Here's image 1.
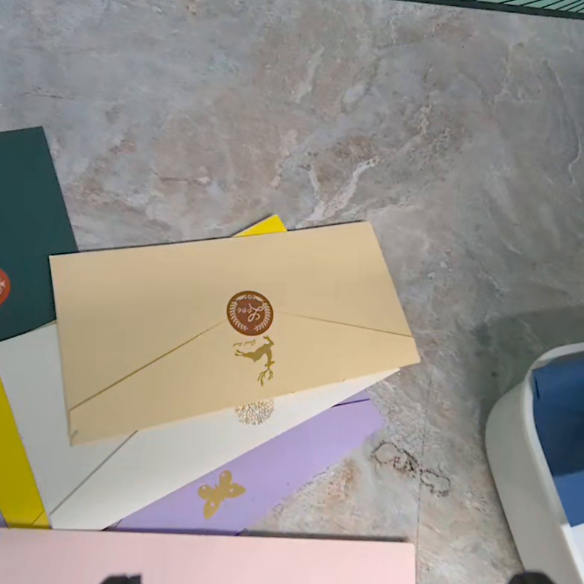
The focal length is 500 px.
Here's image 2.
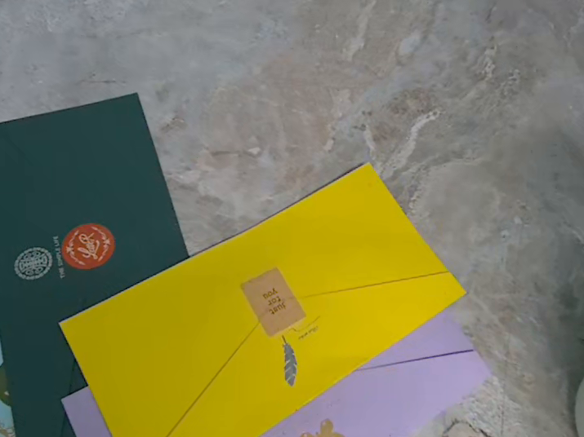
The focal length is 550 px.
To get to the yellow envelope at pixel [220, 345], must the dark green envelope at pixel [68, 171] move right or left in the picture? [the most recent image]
right
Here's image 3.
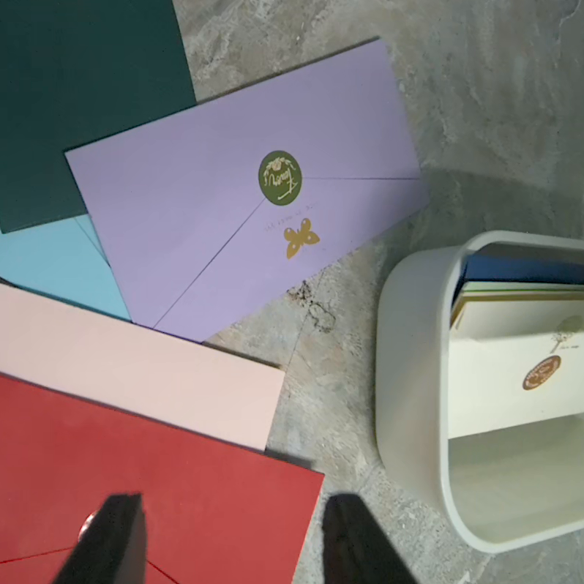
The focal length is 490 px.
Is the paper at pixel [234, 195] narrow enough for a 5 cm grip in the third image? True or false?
False
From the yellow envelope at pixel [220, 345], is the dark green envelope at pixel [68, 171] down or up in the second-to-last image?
up
